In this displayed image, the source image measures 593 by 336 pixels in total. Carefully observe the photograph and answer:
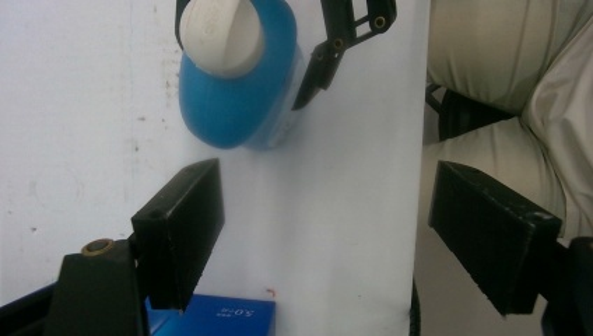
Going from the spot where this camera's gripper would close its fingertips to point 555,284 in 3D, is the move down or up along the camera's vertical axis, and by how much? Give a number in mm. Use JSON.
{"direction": "down", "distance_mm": 19}

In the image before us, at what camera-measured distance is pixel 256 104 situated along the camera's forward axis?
14.5 cm

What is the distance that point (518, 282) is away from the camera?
0.070m

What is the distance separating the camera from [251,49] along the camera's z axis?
126 millimetres

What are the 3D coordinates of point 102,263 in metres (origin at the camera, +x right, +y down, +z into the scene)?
(-0.041, 0.021, 0.064)

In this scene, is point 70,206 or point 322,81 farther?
point 70,206

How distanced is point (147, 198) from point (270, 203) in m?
0.131

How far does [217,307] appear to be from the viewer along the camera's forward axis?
0.986ft

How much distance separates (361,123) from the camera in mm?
303

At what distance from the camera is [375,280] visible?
31.1cm

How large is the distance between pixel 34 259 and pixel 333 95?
0.370m

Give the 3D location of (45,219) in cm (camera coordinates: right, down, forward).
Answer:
(-27.2, 5.6, 32.7)

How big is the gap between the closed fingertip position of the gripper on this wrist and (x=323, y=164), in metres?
0.195

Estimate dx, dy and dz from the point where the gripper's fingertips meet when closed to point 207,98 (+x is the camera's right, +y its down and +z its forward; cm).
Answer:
(-5.1, -3.9, 2.8)

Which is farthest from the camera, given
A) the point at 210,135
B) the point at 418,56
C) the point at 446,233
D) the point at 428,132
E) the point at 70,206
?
the point at 428,132

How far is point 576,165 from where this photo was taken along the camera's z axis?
0.372 m

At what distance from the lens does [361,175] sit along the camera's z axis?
1.003 ft

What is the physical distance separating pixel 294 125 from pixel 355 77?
7.7cm

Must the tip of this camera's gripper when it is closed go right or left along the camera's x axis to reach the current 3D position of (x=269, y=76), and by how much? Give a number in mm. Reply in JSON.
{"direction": "left", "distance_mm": 23}

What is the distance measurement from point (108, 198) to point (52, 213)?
0.219 feet

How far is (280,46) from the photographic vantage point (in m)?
0.141

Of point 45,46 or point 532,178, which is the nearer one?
point 45,46

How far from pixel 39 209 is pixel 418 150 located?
40.7cm

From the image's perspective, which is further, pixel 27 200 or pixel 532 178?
pixel 532 178

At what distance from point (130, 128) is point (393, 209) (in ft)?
0.933

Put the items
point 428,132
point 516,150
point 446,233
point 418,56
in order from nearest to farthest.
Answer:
point 446,233
point 418,56
point 516,150
point 428,132

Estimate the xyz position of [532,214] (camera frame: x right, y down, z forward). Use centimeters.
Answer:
(5.5, 1.1, 6.9)
